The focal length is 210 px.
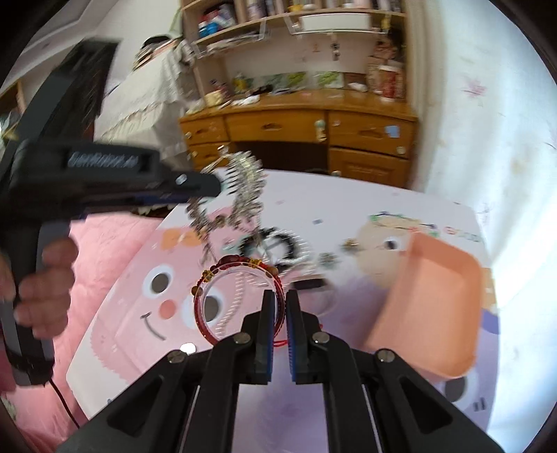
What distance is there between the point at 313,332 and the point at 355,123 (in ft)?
2.651

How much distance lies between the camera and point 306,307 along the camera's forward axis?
260mm

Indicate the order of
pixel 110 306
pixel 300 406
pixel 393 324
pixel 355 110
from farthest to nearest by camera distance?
1. pixel 355 110
2. pixel 110 306
3. pixel 393 324
4. pixel 300 406

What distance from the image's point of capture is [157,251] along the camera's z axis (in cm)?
37.3

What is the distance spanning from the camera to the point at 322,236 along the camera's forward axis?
33.4 cm

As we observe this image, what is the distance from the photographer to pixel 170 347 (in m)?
0.241

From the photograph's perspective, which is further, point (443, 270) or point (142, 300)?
point (142, 300)

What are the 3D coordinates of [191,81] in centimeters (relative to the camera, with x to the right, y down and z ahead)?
(-56.1, -101.3, 99.2)

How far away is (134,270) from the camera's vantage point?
350 mm

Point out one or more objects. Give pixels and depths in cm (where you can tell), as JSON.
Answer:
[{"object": "orange tray", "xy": [432, 306], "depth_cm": 21.9}, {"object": "red beaded bangle", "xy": [236, 296]}, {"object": "pink watch", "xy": [310, 286], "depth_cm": 27.2}]

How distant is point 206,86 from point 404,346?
1.517 metres

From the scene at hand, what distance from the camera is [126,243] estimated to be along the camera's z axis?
604 mm

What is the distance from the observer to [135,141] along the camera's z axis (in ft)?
3.631

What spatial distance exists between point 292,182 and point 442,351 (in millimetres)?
415

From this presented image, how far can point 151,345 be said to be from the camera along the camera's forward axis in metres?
0.243

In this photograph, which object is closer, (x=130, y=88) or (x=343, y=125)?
(x=343, y=125)

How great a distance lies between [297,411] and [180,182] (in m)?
0.242

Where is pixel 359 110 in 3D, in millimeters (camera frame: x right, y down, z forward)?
(290, -471, 632)
